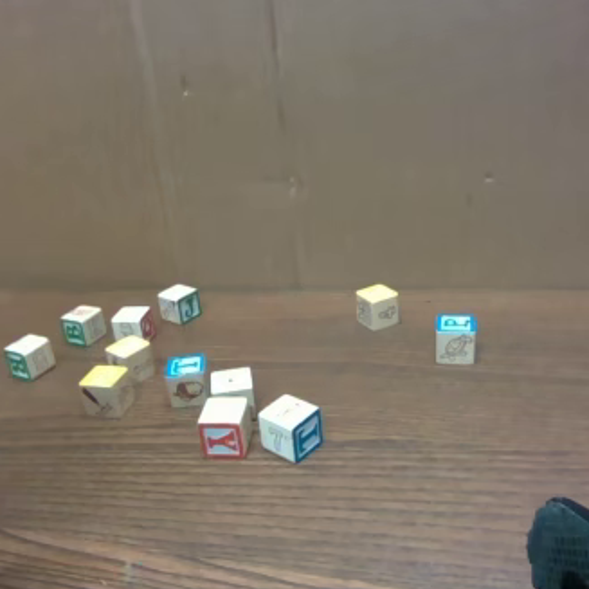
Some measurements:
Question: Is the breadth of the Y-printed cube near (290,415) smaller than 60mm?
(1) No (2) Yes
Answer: (2)

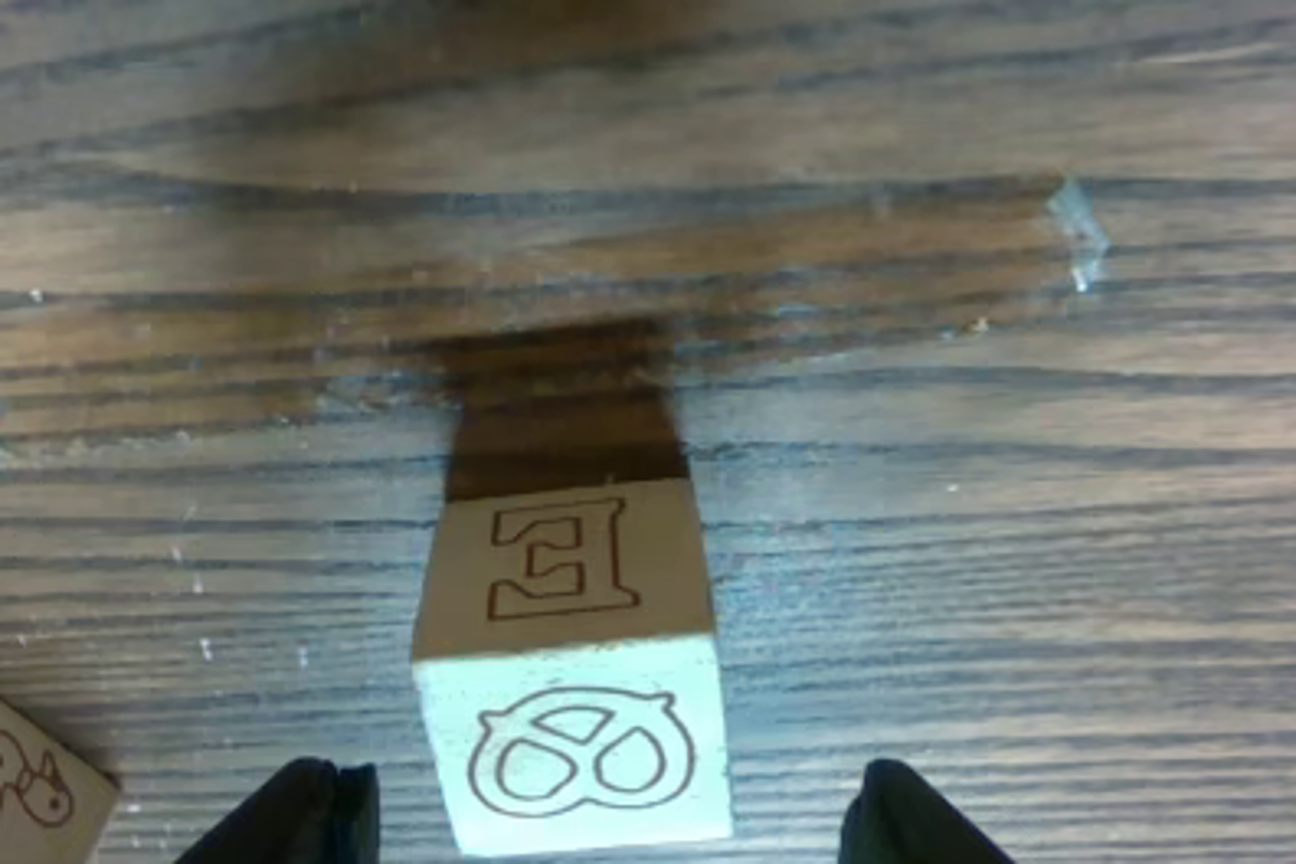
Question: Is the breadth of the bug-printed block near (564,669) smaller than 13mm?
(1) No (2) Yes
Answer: (1)

